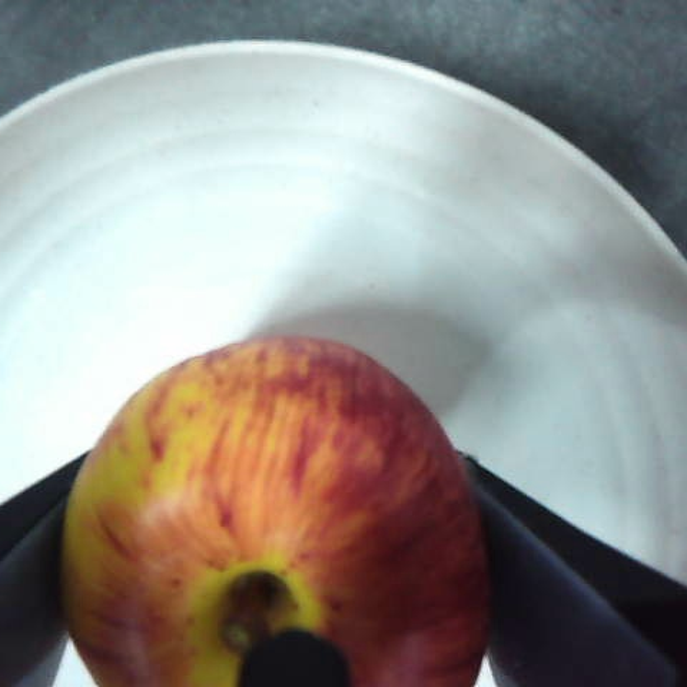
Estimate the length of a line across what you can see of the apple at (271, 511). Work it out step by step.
Actual size: about 6.2 cm
Endpoints: (66, 511), (477, 511)
Size in pixels = 477 - 66 = 411 px
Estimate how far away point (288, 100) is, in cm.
13.0
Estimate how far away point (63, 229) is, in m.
0.14
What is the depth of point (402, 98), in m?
0.12
